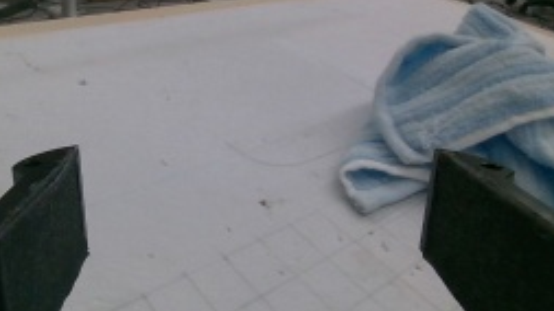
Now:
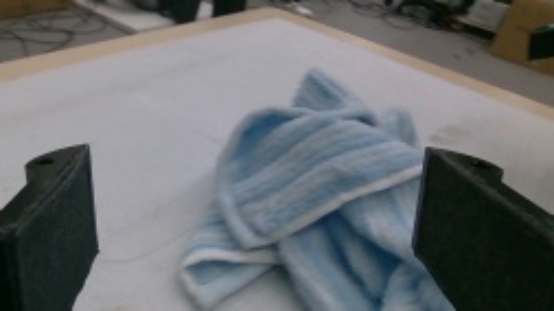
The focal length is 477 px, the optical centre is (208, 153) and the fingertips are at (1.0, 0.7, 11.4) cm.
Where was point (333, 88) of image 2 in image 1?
[501, 22]
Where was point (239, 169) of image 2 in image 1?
[397, 94]
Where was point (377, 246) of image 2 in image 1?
[553, 169]
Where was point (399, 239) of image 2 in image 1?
out of view
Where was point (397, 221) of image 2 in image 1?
out of view
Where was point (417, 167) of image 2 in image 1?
out of view
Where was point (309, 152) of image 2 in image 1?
[479, 75]
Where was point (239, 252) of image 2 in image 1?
[398, 167]
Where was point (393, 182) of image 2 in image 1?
out of view
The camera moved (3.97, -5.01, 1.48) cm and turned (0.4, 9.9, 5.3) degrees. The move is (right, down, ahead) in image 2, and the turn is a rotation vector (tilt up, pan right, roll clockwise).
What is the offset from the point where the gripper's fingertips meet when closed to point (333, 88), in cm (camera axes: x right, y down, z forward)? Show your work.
Match in image 1: (501, 22)
Lens distortion: small
Without the rotation = (501, 22) rotated by (-0.4, -9.9, -5.3) degrees = (385, 15)
Shift in y = 15 - 88 = -73 px
Pixels from centre = 15 - 153 = -138 px
Depth = (focal length * move down - pixels from centre * move ahead) / shift = (477 * (-5.01) - (-138) * 1.48) / (-73) = (-2389.77 - (-204.24)) / (-73) = -2185.53 / (-73) = 29.9 cm
Right of the camera = (x - centre x) * depth / focal length = (333 - 208) * 29.9 / 477 = 7.8 cm
Down from the camera = (y - centre y) * depth / focal length = (88 - 153) * 29.9 / 477 = -4.1 cm
From the fingertips = (right, down, depth) - fingertips = (7.8, -4.1, 29.9) - (1.0, 0.7, 11.4) = (6.8, -4.8, 18.5) cm
Would closing now pinch that exact spot? no
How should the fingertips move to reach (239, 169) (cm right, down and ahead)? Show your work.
Match in image 1: (397, 94)
Lens distortion: small
Without the rotation = (397, 94) rotated by (-0.4, -9.9, -5.3) degrees = (301, 88)
Shift in y = 88 - 169 = -81 px
Pixels from centre = 88 - 153 = -65 px
Depth = (focal length * move down - pixels from centre * move ahead) / shift = (477 * (-5.01) - (-65) * 1.48) / (-81) = (-2389.77 - (-96.2)) / (-81) = -2293.57 / (-81) = 28.3 cm
Right of the camera = (x - centre x) * depth / focal length = (239 - 208) * 28.3 / 477 = 1.8 cm
Down from the camera = (y - centre y) * depth / focal length = (169 - 153) * 28.3 / 477 = 0.9 cm
From the fingertips = (right, down, depth) - fingertips = (1.8, 0.9, 28.3) - (1.0, 0.7, 11.4) = (0.8, 0.2, 16.9) cm
Would closing now pinch that exact spot? no
